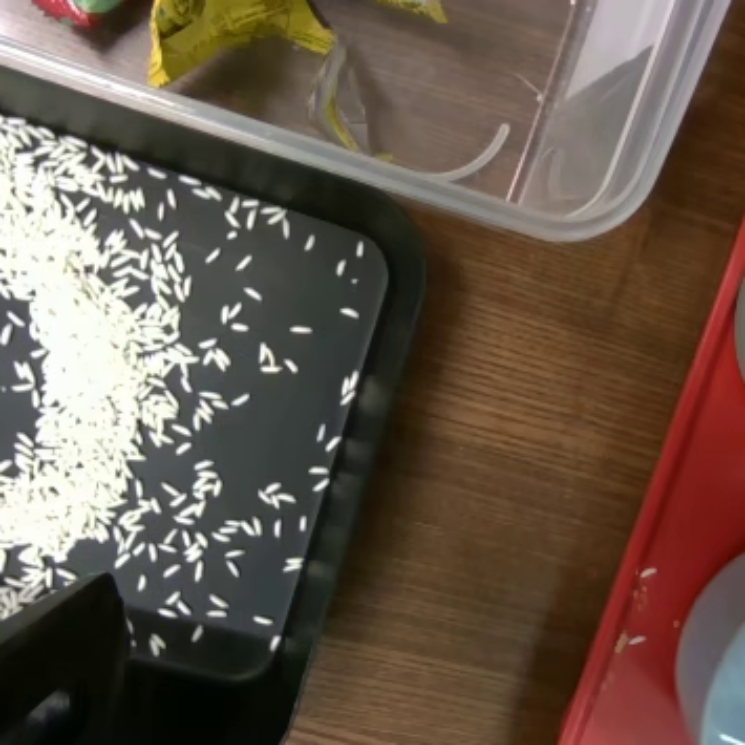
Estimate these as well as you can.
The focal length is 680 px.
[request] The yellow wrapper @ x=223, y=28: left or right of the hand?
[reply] Hmm, left.
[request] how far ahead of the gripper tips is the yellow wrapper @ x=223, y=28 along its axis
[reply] 13.8 centimetres more.
